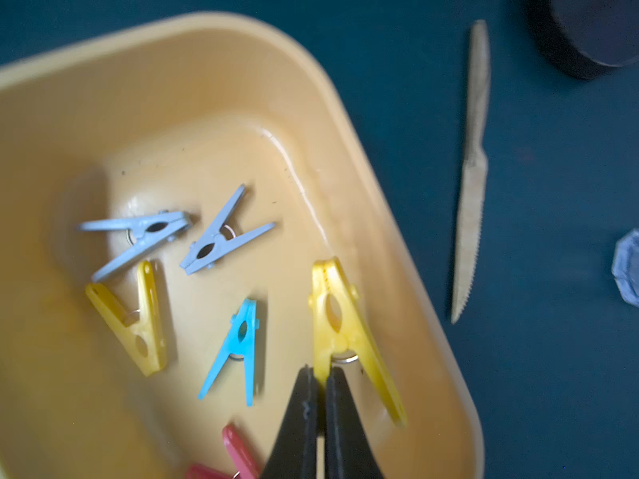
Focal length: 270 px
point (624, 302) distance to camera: 26.1 centimetres
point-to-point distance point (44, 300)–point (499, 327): 29.4 centimetres
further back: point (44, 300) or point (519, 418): Point (519, 418)
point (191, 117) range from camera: 15.7 centimetres
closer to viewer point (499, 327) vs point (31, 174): Point (31, 174)
